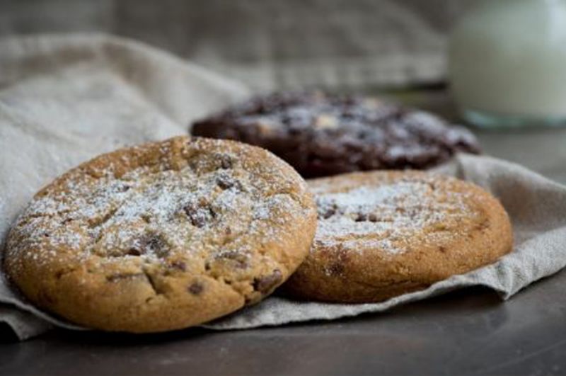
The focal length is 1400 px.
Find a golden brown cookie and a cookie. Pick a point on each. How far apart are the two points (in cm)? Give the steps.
Golden brown cookie: at (397, 235), depth: about 39.3 cm
Cookie: at (161, 234), depth: about 37.4 cm
Difference across the image: about 6.5 cm
Depth difference = 39.3 - 37.4 = 1.9 cm
Distance = sqrt(difference across the image^2 + depth difference^2) = sqrt(6.5^2 + 1.9^2) = 6.8 cm
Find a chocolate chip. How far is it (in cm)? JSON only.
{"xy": [123, 276], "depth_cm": 36.2}
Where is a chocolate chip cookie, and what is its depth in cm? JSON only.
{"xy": [340, 132], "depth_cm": 52.3}
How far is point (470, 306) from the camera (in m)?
0.383
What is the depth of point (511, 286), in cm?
38.7
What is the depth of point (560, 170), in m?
0.534
